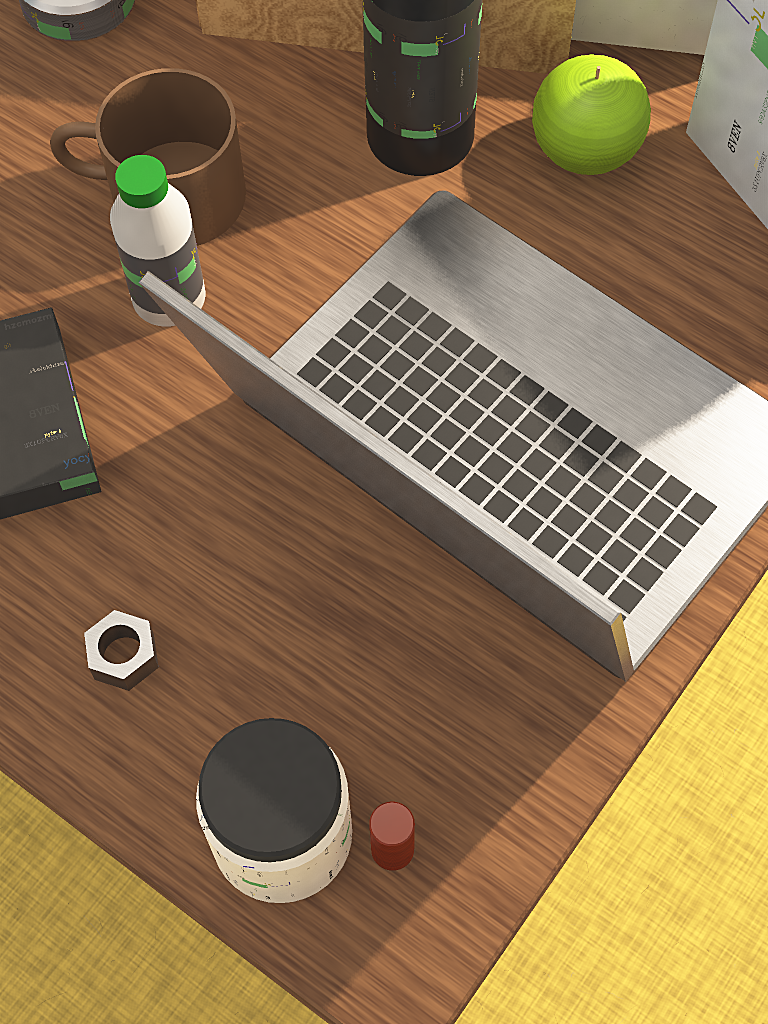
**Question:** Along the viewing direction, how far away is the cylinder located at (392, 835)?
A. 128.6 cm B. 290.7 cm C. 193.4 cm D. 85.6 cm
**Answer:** D. 85.6 cm

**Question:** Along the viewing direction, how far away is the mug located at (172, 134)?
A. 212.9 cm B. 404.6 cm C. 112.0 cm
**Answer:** C. 112.0 cm

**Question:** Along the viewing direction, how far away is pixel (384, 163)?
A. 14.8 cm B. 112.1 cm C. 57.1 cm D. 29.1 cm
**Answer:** B. 112.1 cm

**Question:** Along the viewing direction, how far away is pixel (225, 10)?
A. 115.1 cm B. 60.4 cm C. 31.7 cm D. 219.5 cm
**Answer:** A. 115.1 cm

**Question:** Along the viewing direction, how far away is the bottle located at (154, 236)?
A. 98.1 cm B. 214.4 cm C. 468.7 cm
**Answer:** A. 98.1 cm

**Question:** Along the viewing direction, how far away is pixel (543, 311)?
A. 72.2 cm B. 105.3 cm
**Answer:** B. 105.3 cm

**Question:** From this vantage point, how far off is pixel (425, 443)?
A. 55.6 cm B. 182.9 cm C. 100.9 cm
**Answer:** C. 100.9 cm

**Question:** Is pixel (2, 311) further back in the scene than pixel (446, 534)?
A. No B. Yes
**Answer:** B. Yes

